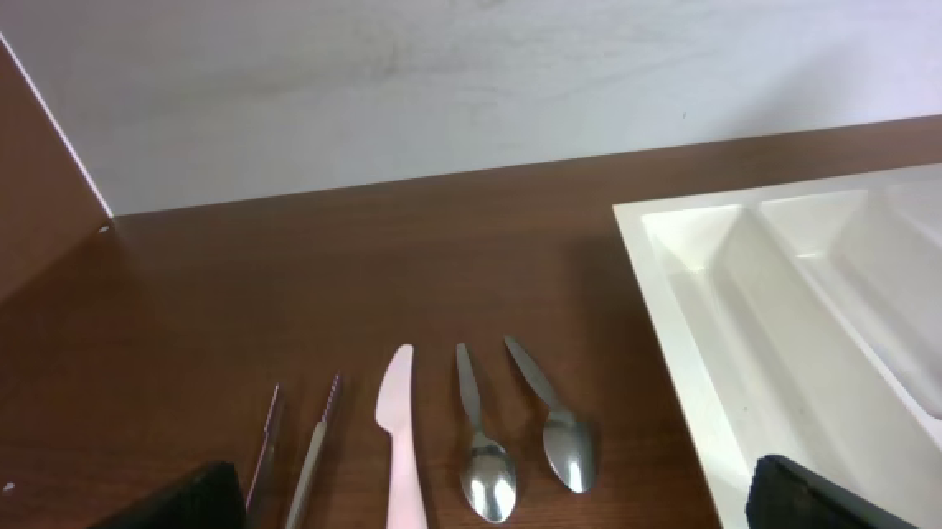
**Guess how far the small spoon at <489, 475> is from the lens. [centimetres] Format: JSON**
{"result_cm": 26.9}

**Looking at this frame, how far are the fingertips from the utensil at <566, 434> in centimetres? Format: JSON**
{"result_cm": 19.5}

